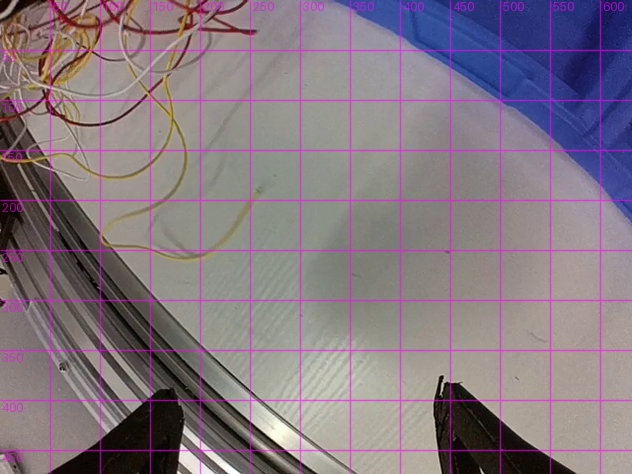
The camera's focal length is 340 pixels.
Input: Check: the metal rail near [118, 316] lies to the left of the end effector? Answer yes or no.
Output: Yes.
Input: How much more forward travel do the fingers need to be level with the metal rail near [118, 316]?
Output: Roughly 135 mm.
